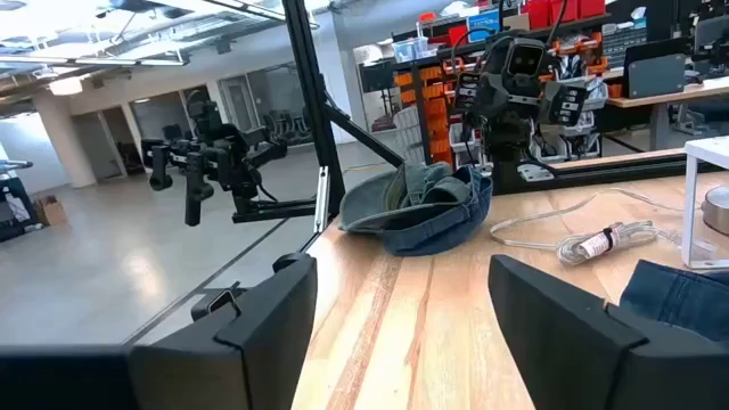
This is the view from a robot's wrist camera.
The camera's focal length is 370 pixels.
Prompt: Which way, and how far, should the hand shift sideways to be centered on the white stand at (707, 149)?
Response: 31.2 cm right

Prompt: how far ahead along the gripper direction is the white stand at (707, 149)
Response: 24.7 cm

